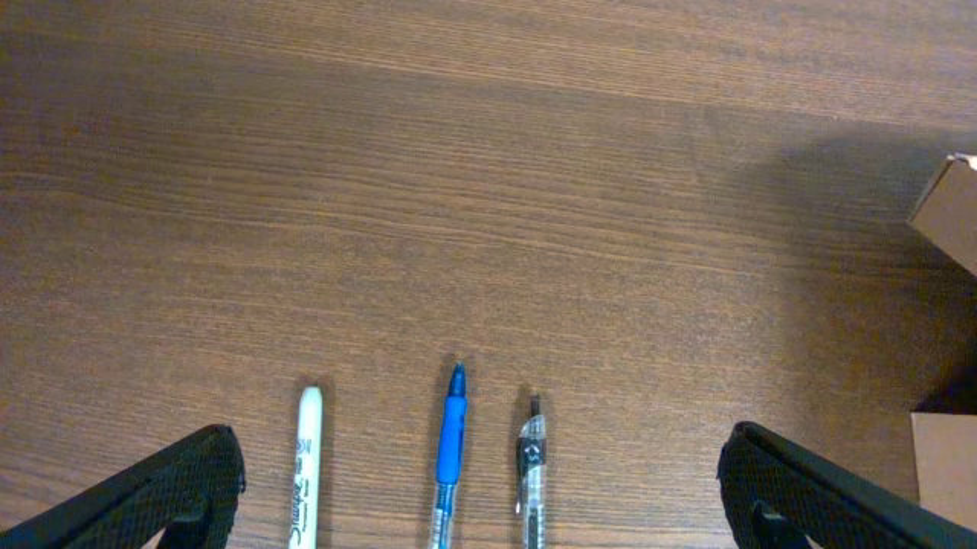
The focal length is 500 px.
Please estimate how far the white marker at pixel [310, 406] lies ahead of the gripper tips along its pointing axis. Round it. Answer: 5 inches
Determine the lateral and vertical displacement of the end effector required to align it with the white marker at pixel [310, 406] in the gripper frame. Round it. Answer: Left 3 inches; down 4 inches
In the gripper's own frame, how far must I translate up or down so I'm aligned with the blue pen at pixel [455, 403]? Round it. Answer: Down 4 inches
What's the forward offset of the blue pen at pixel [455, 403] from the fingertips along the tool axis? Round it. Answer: 5 inches
